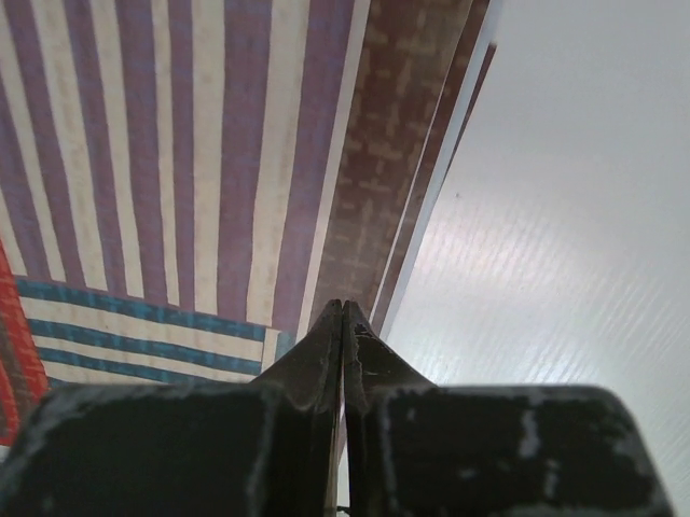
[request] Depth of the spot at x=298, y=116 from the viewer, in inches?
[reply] Its depth is about 5.8 inches.
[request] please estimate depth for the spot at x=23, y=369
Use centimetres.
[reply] Maybe 22.9 centimetres.
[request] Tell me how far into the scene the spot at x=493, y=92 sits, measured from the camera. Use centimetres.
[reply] The camera is 13.9 centimetres from the spot at x=493, y=92.
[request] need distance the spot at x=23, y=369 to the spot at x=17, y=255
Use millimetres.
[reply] approx 82 millimetres
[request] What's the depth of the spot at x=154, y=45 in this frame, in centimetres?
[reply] Estimated at 13.7 centimetres.
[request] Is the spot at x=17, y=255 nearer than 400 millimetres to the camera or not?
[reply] Yep
